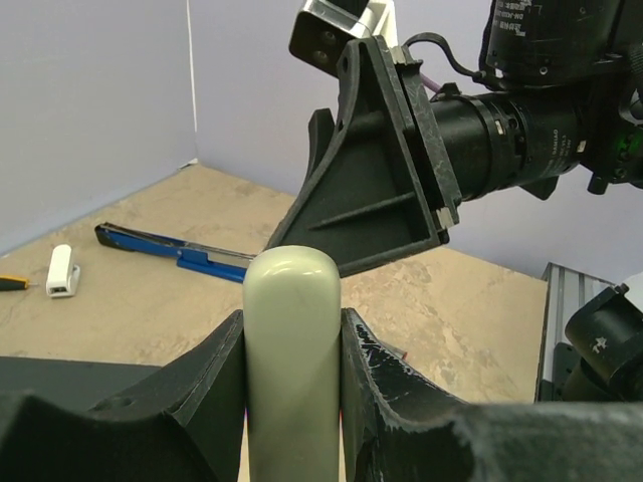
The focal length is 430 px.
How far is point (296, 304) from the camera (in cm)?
11.5
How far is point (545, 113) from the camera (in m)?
0.230
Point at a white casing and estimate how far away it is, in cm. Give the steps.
Location: (63, 273)
Edge pixels: (59, 297), (69, 245)
Size in the image = √((69 − 59)² + (297 − 245)²) = 53 px
Actual size ≈ 6.7 cm
Depth = focal length × actual size / size in the image = 430 × 6.7 / 53 = 54.4 cm
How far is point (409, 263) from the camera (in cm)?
68.7
